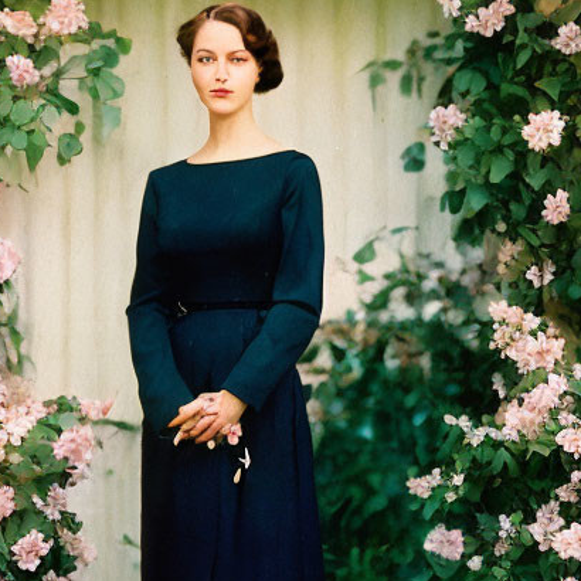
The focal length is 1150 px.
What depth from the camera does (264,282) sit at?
2927mm

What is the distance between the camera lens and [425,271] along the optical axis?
3.43 metres

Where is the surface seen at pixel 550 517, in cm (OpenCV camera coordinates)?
(71, 62, 317)

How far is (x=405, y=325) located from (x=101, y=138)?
3.51ft

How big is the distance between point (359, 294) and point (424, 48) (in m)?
0.74

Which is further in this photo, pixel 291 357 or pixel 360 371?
pixel 360 371

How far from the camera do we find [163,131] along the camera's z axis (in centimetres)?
345

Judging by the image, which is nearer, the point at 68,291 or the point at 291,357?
the point at 291,357

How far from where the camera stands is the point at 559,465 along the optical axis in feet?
10.6

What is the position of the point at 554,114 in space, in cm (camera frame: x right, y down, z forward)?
(71, -47, 316)

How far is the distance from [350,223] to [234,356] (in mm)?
732

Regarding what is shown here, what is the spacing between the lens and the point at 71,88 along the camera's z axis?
345 centimetres

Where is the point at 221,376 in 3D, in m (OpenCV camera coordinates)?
(-0.17, 0.21, 2.88)

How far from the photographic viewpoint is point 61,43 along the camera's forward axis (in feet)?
11.1

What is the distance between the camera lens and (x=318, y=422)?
3433 millimetres

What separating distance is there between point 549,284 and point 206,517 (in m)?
1.19

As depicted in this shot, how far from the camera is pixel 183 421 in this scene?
2.81 meters

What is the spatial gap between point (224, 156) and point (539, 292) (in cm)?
100

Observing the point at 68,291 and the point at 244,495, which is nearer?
the point at 244,495

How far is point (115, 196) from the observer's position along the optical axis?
136 inches

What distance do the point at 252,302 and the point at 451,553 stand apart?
0.94m
